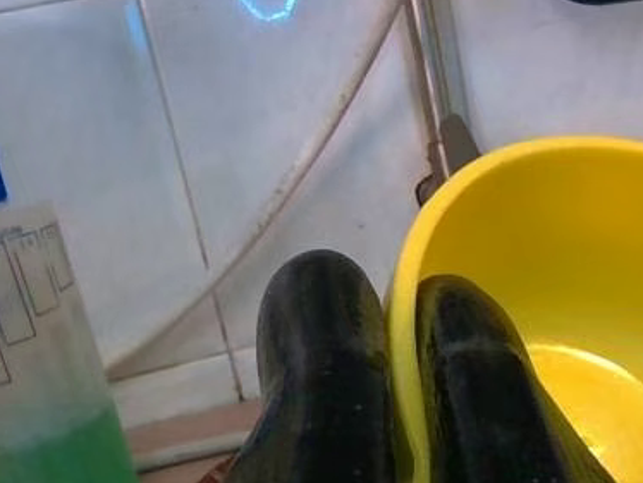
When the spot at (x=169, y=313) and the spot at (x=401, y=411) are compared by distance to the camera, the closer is the spot at (x=401, y=411).
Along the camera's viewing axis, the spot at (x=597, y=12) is 46.5 centimetres out.
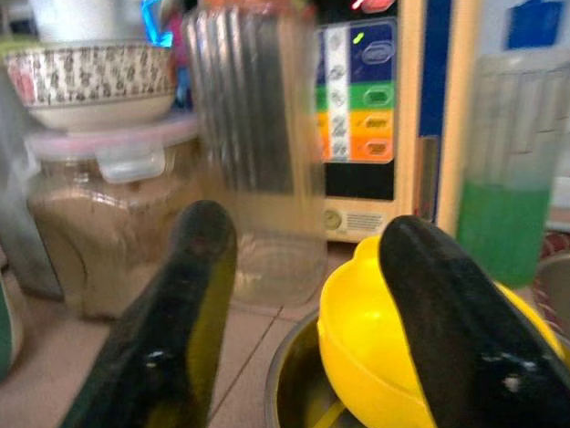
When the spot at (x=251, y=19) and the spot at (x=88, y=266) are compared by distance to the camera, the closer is the spot at (x=251, y=19).
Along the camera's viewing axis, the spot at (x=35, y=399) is 22.5 centimetres out.
